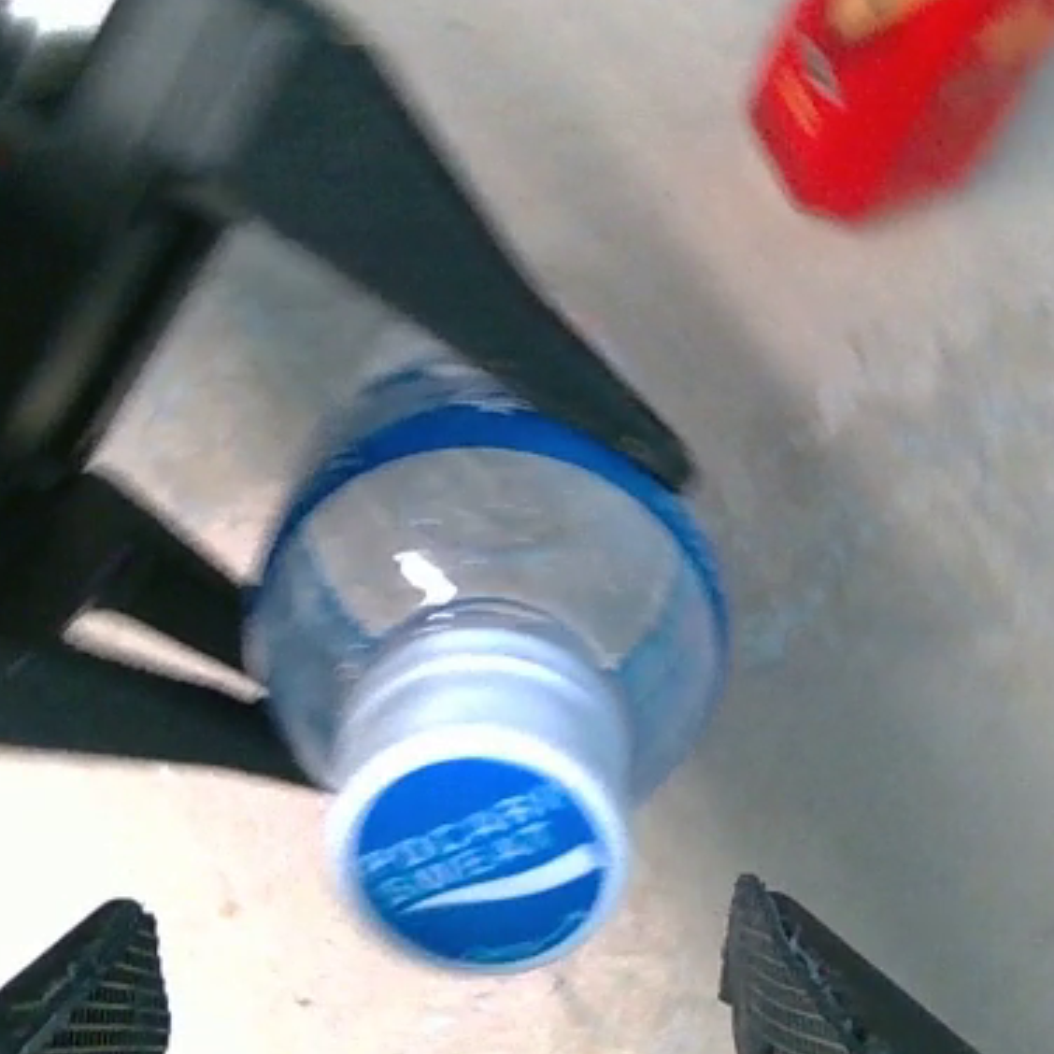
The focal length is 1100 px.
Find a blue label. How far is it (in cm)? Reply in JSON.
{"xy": [486, 864], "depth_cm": 10.3}
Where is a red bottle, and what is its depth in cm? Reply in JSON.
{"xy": [920, 26], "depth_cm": 26.3}
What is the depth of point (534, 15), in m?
0.360
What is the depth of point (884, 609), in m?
0.298
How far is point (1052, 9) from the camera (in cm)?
26.1
